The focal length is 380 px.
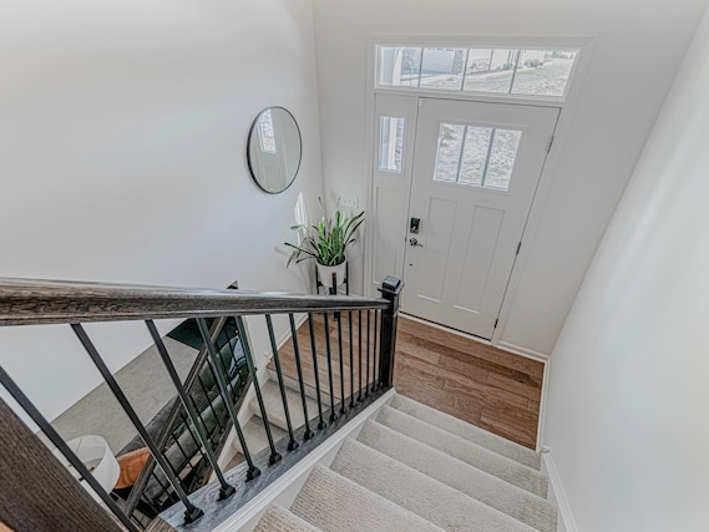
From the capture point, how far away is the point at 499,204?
2.89m

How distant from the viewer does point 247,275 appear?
9.12 ft

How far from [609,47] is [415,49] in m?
1.16

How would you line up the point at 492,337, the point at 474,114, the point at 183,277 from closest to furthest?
the point at 183,277
the point at 474,114
the point at 492,337

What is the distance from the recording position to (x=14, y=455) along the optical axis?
0.52m

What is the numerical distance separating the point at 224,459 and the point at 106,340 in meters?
1.55

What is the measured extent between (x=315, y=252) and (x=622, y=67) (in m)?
2.57

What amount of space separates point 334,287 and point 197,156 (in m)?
1.85

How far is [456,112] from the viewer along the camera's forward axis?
266 cm

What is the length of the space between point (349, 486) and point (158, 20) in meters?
2.23

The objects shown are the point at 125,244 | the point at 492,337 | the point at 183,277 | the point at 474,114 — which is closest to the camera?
the point at 125,244

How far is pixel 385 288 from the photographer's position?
6.78 feet

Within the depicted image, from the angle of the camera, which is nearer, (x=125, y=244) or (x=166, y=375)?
(x=125, y=244)

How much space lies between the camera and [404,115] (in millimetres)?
2852

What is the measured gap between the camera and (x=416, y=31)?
2456mm

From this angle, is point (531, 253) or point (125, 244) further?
point (531, 253)

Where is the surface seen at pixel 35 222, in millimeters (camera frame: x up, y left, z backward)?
(171, 1252, -1470)

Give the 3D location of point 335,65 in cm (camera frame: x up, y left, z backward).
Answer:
(155, 15, -291)

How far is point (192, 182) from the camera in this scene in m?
2.14

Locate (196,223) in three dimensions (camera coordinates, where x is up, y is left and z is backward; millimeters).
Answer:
(251, 941, -2229)

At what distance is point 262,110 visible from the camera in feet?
8.39

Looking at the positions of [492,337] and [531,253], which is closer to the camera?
[531,253]

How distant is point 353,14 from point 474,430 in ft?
9.95
